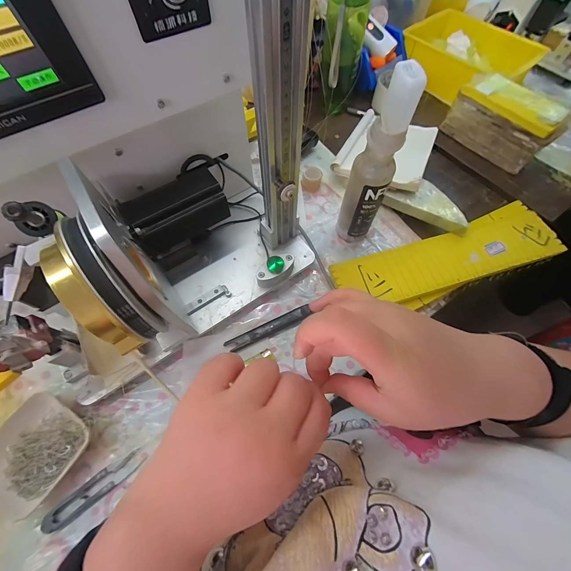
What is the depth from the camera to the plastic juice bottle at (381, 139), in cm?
33.4
